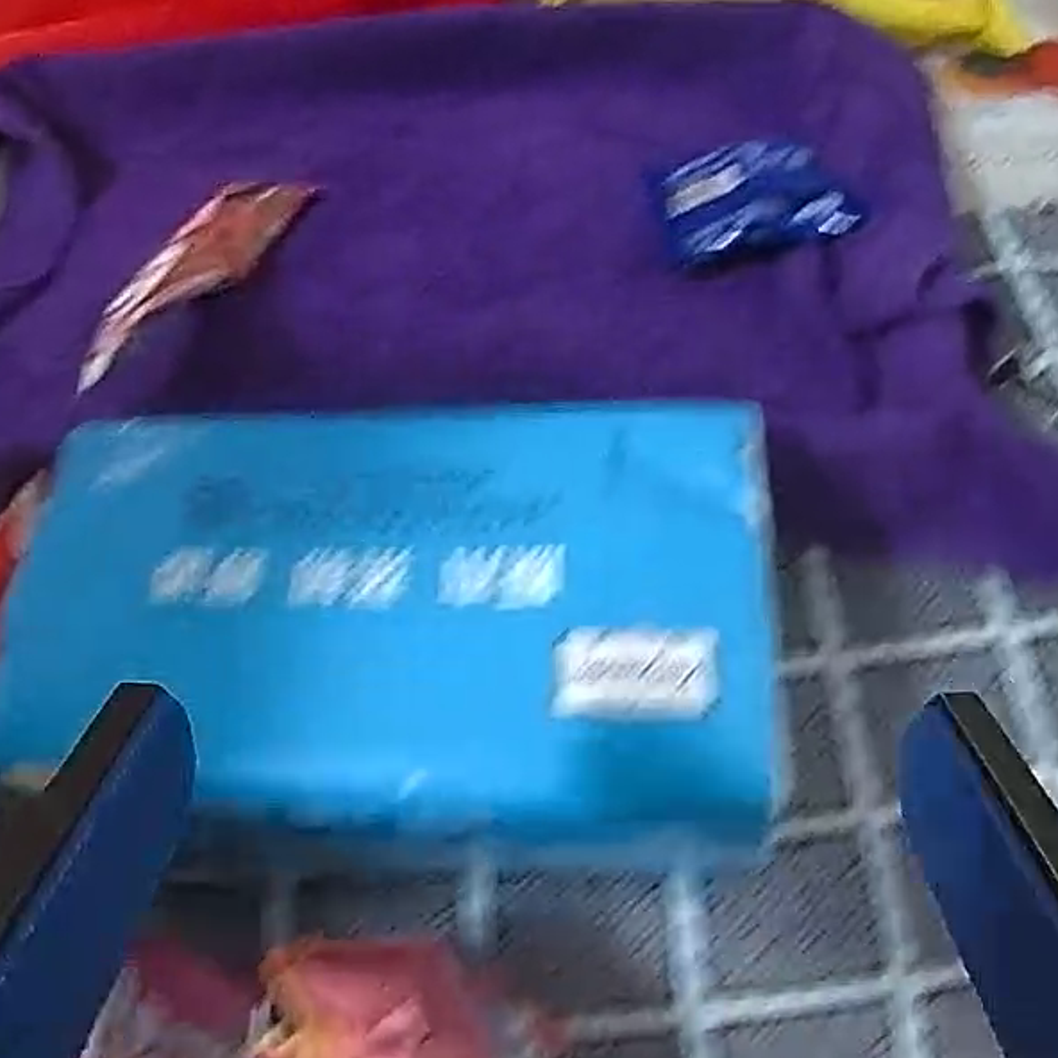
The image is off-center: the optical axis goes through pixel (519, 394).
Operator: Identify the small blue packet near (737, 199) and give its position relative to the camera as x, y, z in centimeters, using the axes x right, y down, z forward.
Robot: (5.7, -6.3, 32.0)
